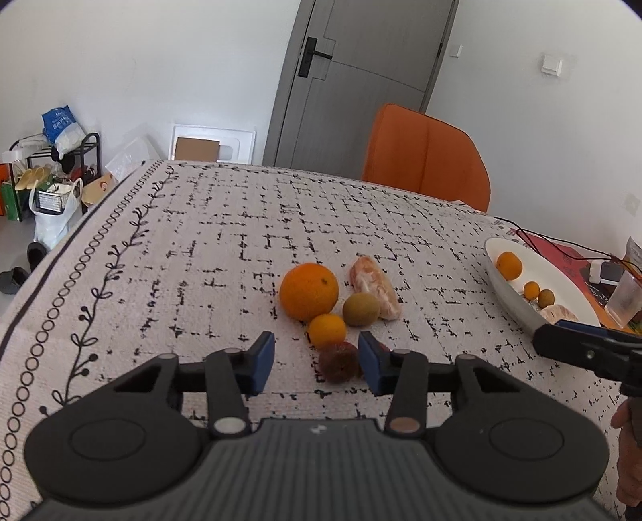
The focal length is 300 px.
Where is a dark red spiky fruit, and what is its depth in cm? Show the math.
Position in the image: (339, 362)
Opposite edges: (335, 342), (341, 383)
Size in the image = sqrt((341 - 335)**2 + (383 - 342)**2) = 41 px
True size ~ 2.5 cm
Depth = focal length * true size / size in the image = 300 * 2.5 / 41 = 18.3 cm
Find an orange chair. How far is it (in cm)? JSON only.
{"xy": [427, 156], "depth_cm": 80.7}
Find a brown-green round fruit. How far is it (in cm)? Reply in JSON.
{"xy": [361, 308], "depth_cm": 21.2}
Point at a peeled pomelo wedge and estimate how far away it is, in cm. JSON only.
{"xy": [375, 287], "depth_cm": 23.5}
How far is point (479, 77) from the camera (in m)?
1.11
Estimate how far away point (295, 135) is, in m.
1.55
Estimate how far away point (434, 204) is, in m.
0.52
